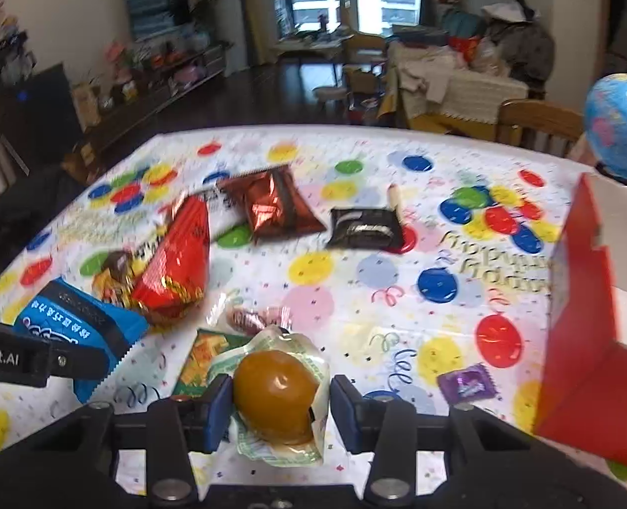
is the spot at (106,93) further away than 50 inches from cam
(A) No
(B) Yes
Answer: (B)
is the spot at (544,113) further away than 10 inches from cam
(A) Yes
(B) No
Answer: (A)
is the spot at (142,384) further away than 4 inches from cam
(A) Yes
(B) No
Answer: (A)
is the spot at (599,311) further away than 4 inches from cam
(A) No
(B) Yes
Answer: (B)
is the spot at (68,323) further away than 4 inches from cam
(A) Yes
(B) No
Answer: (A)
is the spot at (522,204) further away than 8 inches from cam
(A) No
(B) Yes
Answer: (B)
